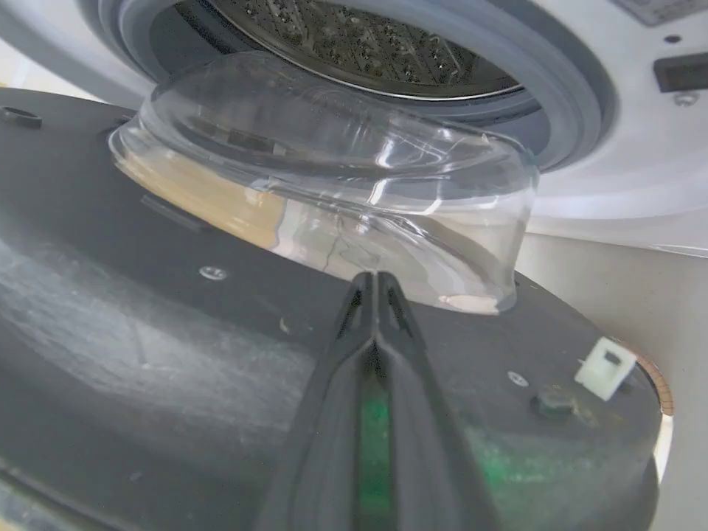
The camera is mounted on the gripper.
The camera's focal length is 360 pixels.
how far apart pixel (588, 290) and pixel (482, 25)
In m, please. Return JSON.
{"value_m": 0.544}
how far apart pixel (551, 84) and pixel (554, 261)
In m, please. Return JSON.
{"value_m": 0.501}
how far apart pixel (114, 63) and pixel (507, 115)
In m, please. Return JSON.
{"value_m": 0.325}
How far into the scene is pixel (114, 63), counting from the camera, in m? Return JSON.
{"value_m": 0.281}
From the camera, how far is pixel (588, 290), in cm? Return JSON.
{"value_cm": 55.4}
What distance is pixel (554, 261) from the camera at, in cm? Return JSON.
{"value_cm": 59.5}
